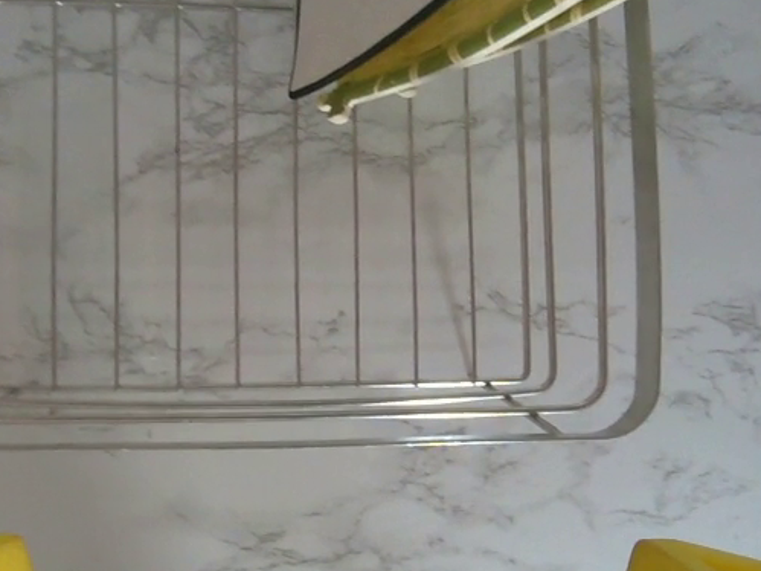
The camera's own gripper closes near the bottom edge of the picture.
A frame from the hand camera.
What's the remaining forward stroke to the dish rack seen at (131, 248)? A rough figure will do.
0.24 meters

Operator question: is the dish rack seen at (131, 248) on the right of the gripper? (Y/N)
N

